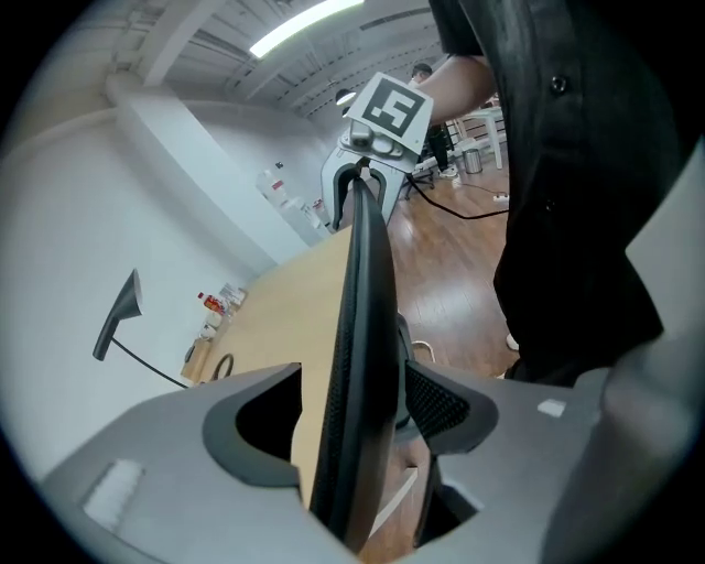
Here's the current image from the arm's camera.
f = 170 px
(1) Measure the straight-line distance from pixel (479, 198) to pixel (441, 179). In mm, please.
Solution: Around 925 millimetres.
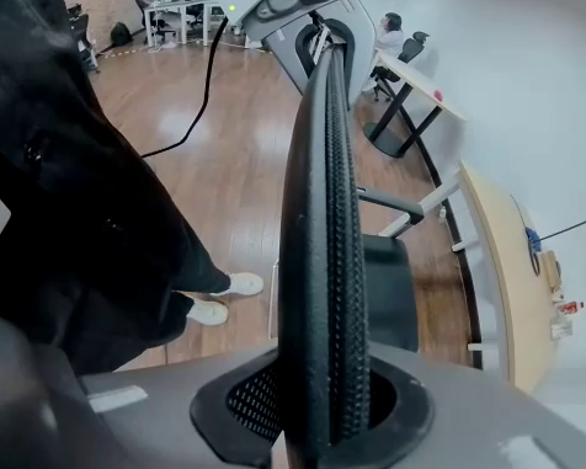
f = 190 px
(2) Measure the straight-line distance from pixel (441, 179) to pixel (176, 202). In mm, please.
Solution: Around 2481 millimetres.
